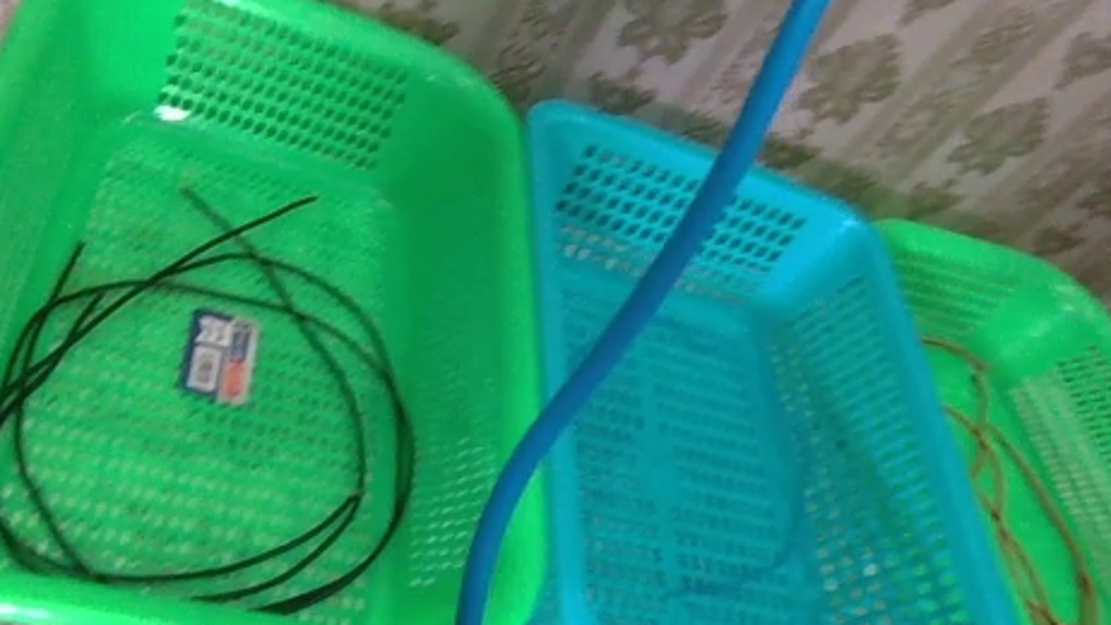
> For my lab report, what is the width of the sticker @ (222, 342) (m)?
approximately 0.03m
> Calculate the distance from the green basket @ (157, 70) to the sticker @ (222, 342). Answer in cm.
approximately 17cm
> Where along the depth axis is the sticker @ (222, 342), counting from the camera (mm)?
approximately 493mm
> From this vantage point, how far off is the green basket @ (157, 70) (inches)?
approximately 21in
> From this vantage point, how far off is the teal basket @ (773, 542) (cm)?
approximately 58cm
